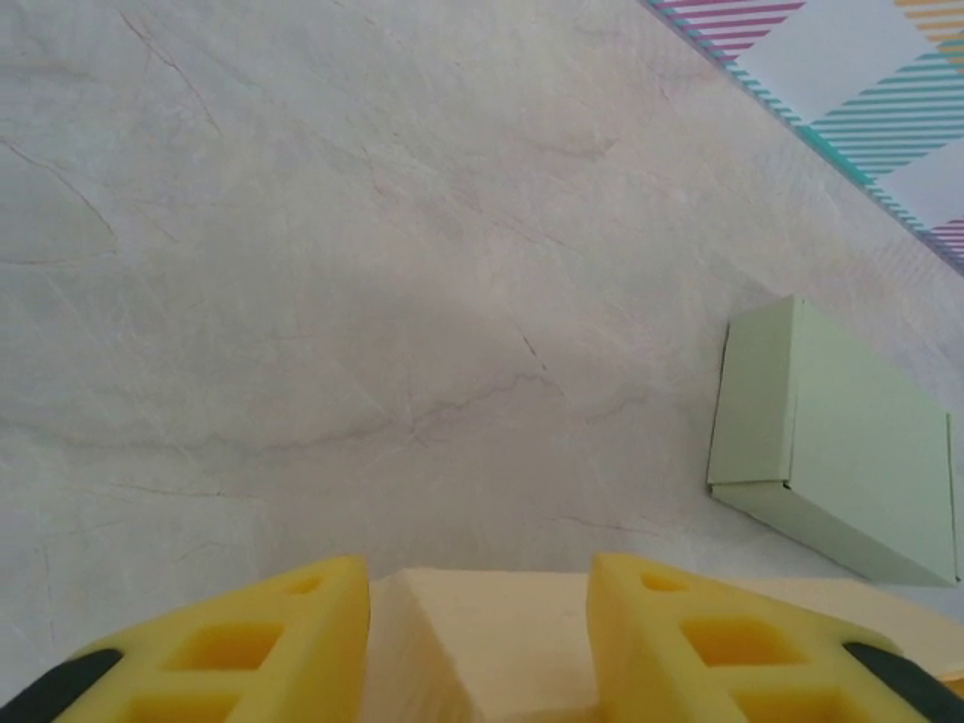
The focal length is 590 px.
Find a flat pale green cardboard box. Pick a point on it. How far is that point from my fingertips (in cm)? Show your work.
Where the fingertips would meet: pixel (478, 587), depth ≈ 9.3 cm
Flat pale green cardboard box: pixel (829, 437), depth ≈ 28.2 cm
Forward = object depth − fingertip depth = 28.2 − 9.3 = 18.9 cm
Right of the fingertips ≈ 17.0 cm
Down from the fingertips ≈ 0.0 cm
Straight-line distance = √(forward² + right² + down²) = √(18.9² + 17.0² + 0.0²) = 25.4 cm
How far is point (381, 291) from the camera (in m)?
0.231
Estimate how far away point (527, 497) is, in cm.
24.1
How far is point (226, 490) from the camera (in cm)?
18.7
